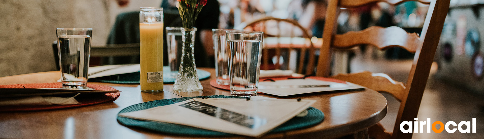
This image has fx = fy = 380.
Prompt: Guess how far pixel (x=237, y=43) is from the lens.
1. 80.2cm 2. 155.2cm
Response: 1

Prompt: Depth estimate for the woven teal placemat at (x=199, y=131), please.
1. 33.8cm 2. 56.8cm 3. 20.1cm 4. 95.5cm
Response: 2

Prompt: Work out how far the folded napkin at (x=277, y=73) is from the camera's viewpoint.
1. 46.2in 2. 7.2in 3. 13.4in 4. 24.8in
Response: 1

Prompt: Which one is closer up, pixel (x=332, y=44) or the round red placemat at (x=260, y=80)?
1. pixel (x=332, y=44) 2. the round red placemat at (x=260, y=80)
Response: 2

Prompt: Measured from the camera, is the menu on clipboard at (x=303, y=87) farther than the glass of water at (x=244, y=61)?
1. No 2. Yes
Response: 2

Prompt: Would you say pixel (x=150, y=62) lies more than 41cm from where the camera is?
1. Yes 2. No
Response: 1

